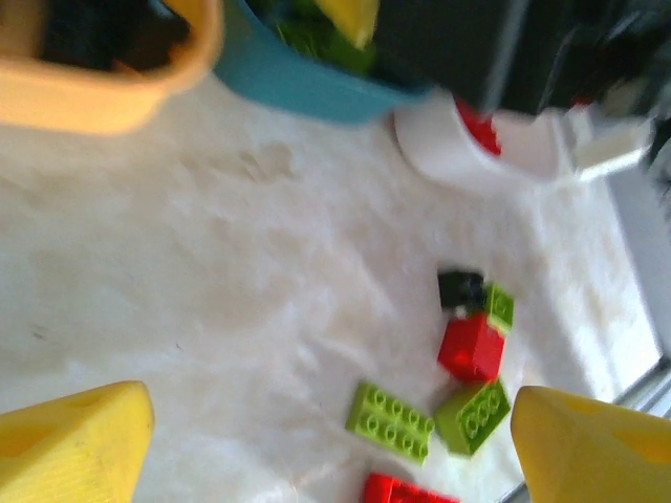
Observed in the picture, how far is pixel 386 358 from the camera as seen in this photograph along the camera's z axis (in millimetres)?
285

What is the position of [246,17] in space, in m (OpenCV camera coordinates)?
(-0.039, -0.113, 0.195)

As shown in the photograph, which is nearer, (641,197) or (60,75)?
(60,75)

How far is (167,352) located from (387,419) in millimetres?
142

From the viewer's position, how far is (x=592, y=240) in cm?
54.1

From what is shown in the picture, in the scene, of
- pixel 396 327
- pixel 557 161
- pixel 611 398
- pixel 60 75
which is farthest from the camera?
pixel 611 398

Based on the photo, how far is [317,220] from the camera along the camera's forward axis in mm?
276

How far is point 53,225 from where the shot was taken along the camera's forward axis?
18.6 centimetres

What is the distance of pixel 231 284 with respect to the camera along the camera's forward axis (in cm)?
23.1

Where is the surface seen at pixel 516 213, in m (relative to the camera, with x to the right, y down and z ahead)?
(0.199, -0.044, 0.436)

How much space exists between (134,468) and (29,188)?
6.07 inches

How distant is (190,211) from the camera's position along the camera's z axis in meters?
0.226

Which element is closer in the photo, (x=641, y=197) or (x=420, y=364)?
(x=420, y=364)

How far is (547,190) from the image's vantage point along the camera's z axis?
0.494m

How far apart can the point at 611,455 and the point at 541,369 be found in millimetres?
380

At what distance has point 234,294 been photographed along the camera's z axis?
0.230 meters

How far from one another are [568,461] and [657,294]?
74.2 cm
